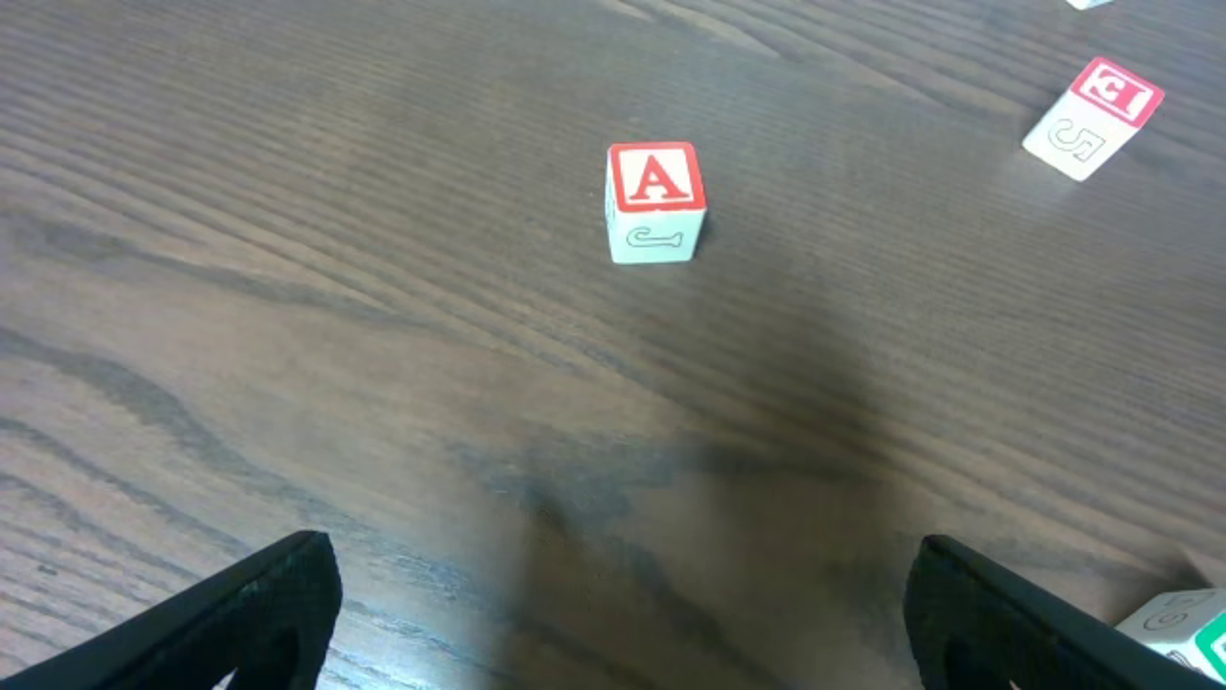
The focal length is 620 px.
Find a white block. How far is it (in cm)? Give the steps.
Position in the image: (654, 179)
Opposite edges: (656, 142), (656, 261)
Size in the image = 261 - 142 = 119 px
Actual size ≈ 4.0 cm
Depth = focal length × actual size / size in the image = 620 × 4.0 / 119 = 20.8 cm
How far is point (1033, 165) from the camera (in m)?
0.263
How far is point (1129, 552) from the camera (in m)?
0.193
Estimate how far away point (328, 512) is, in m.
0.183
